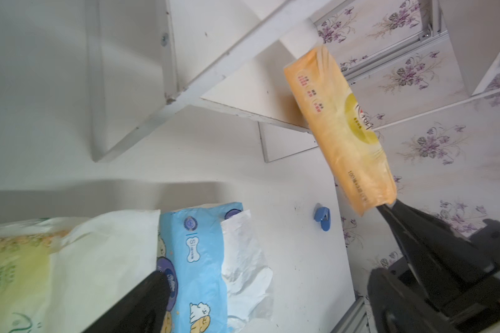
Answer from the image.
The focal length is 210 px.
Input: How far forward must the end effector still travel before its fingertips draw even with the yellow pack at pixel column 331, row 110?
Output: Still 9.2 cm.
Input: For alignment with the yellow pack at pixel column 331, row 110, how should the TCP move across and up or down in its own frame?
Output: To line the gripper up with the yellow pack at pixel column 331, row 110 in its own frame, it should move 4.5 cm to the right and 4.9 cm up.
